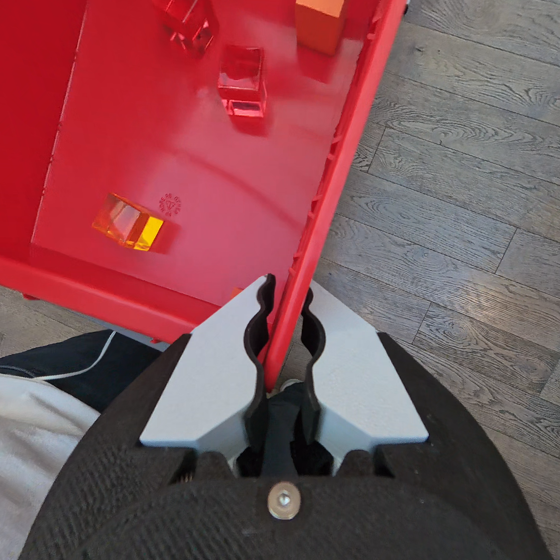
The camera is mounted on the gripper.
> How far off is the point at 65,332 from the point at 60,182?
Options: 61.4 cm | 275.8 cm | 130.1 cm | 584.4 cm
130.1 cm
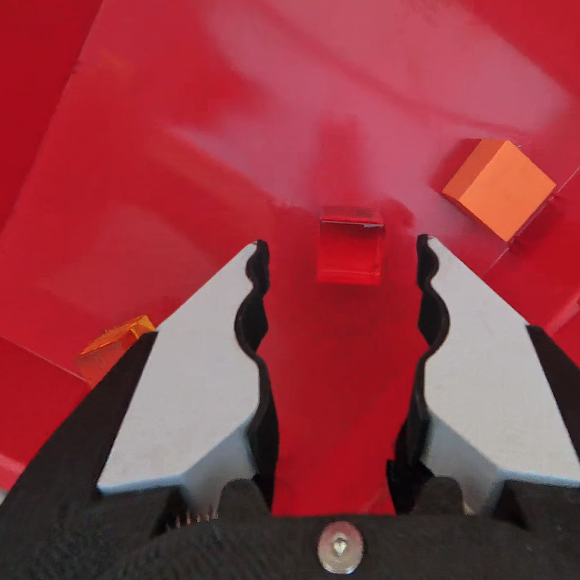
> How far off is the point at 218,217 from the point at 264,162?
Options: 5.6 cm | 3.1 cm
3.1 cm
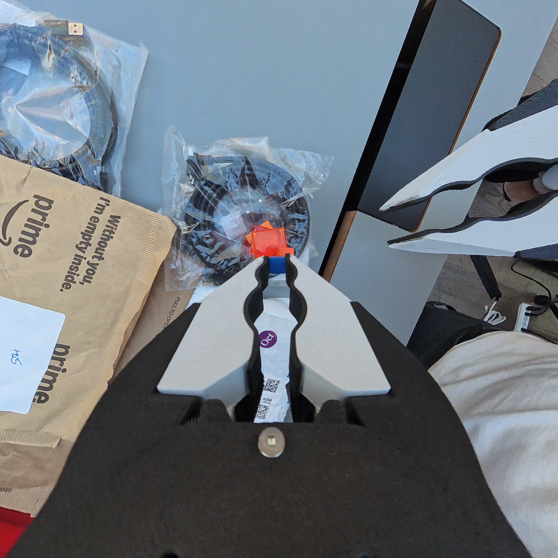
> How far off is the point at 527,468 from the point at 88,258?
Options: 101.0 cm | 46.9 cm
46.9 cm
